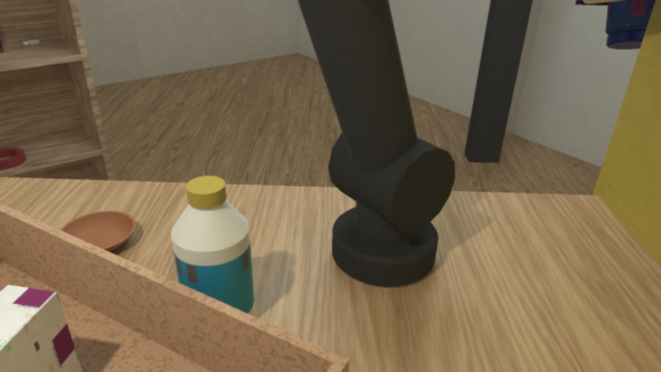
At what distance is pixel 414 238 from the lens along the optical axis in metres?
0.508

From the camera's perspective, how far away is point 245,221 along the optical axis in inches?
16.26

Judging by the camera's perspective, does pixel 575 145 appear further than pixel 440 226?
Yes

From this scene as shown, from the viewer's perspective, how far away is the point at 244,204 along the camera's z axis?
0.626 m

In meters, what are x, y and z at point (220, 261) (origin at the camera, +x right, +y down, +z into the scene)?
(-0.086, 0.059, 0.389)

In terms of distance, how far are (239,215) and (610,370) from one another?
332mm

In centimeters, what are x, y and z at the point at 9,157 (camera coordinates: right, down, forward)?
(-99.1, -8.8, 153.1)

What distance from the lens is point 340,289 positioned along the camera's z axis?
489mm

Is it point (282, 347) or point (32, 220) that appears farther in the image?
point (32, 220)

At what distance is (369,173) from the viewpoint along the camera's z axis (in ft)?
1.489

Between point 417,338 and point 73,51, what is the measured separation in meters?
1.445

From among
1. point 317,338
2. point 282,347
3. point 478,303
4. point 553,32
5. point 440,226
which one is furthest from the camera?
point 553,32

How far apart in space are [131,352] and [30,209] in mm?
299

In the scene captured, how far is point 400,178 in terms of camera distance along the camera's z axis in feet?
1.407

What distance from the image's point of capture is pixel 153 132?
8.304 feet

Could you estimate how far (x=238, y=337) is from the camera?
1.169ft

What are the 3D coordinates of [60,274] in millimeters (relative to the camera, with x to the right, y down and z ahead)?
(-248, 82, 456)

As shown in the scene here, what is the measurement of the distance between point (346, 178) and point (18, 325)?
0.286m

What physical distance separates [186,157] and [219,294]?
6.502 ft

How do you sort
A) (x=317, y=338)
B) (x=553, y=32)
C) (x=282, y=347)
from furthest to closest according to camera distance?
(x=553, y=32)
(x=317, y=338)
(x=282, y=347)

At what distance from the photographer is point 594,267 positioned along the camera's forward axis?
1.737 ft

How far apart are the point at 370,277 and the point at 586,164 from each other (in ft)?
7.135
